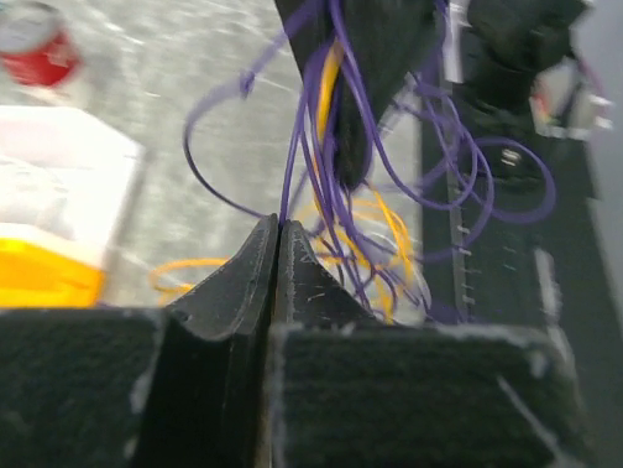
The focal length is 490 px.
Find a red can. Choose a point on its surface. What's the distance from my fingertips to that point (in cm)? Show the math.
Where the fingertips would meet: at (283, 231), depth ~ 14.9 cm
Red can: at (33, 47), depth ~ 42.2 cm
Ahead = object depth - fingertip depth = 42.2 - 14.9 = 27.3 cm
Right of the fingertips ~ -23.1 cm
Down from the fingertips ~ -12.9 cm
Distance = sqrt(ahead**2 + right**2 + down**2) = sqrt(27.3**2 + (-23.1)**2 + (-12.9)**2) = 38.0 cm
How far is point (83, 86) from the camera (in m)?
0.484
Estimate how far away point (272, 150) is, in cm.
47.1
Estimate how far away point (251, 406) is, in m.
0.062
